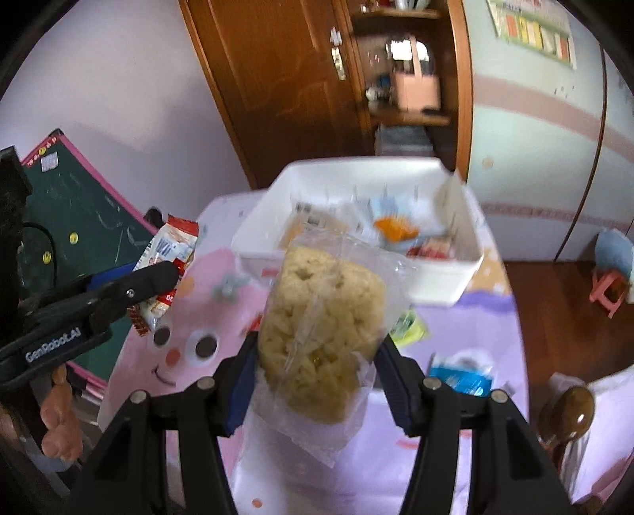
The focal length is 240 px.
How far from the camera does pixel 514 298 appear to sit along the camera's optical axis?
88.9 cm

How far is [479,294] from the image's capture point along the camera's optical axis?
0.275m

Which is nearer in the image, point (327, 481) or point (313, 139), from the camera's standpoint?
point (327, 481)

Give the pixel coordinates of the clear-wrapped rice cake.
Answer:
(320,329)

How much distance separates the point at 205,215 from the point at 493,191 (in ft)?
3.398

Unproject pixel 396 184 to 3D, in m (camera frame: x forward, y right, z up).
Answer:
(0.411, 0.146, 0.163)

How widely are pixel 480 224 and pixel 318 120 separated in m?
1.246

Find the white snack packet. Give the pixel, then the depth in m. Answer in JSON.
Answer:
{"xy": [167, 253], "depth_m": 0.137}

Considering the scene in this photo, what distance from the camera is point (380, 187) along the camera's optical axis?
0.425m

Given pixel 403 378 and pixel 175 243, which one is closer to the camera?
pixel 403 378

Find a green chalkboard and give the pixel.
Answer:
(79, 214)

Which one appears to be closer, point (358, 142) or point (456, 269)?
point (456, 269)

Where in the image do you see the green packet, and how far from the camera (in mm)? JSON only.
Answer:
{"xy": [408, 329], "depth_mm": 258}

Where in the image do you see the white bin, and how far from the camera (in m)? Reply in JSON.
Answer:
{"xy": [448, 277], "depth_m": 0.232}

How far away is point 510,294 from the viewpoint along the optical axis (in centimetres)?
26.1

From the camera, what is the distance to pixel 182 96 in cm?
90.2

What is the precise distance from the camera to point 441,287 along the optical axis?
251 mm

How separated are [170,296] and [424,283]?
0.245 m

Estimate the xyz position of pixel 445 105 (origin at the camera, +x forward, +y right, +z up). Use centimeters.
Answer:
(63.5, 46.5, 61.1)

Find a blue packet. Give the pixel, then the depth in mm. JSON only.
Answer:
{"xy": [459, 376], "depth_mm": 201}

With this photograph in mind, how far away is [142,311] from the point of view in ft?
0.397

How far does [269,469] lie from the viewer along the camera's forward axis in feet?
0.648

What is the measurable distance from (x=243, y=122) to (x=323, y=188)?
1254 millimetres
